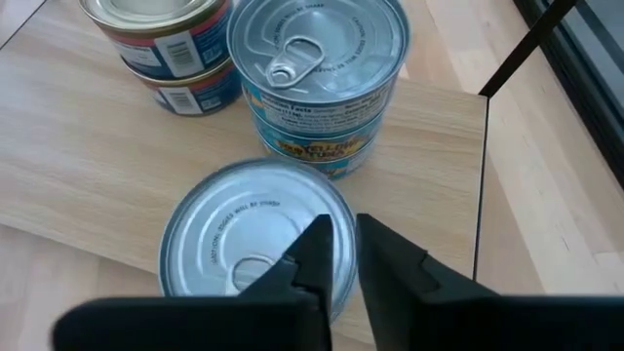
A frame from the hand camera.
Prompt: how far is the spot at [318, 24] from the spot at [408, 200] in real life
Options: 6.8 cm | 12.5 cm
Response: 12.5 cm

Prompt: What's the z-distance of the spot at [408, 200] from the camera?
Options: 14.2 cm | 21.4 cm
Response: 21.4 cm

Prompt: Could you tell me how far apart the spot at [117, 111] and the spot at [239, 122] really are?
Options: 6.6 cm | 9.5 cm | 4.5 cm
Response: 9.5 cm

Prompt: Report the depth value at the spot at [379, 314].
Options: 23.5 cm | 8.0 cm | 4.7 cm | 13.7 cm
Response: 8.0 cm

Prompt: Less than 31 cm between the lens and the spot at [239, 122]?
Options: No | Yes
Response: Yes

Prompt: Could you work out the distance between the spot at [46, 197] and the spot at [379, 314]?
Options: 37.1 cm | 57.4 cm | 23.9 cm
Response: 23.9 cm

Prompt: Compare the spot at [318, 24] with the spot at [46, 197]: which one is closer to the camera?
Options: the spot at [318, 24] | the spot at [46, 197]
Response: the spot at [318, 24]

